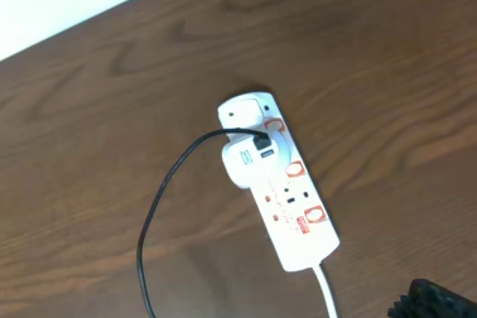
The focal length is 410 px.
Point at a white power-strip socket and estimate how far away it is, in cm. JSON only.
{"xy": [293, 211], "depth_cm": 44.6}
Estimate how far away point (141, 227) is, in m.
0.508
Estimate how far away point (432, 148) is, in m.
0.454
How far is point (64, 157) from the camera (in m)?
0.552
